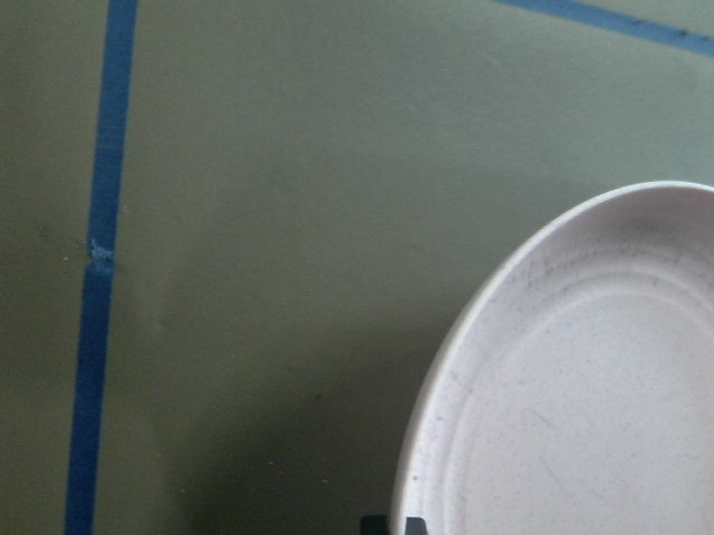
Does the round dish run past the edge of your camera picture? Yes, part of the dish is cut off by the edge of the picture.
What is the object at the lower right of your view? A pale plate or shallow dish.
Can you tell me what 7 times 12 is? 7 times 12 is 84.
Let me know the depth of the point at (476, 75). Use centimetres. about 23.8 centimetres
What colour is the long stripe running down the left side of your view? The stripe on the left is blue.
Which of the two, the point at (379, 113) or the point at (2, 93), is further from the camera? the point at (379, 113)
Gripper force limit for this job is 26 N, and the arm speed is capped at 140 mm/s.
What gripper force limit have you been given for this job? The gripper force limit is 26 N.
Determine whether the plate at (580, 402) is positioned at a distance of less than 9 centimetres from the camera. nope
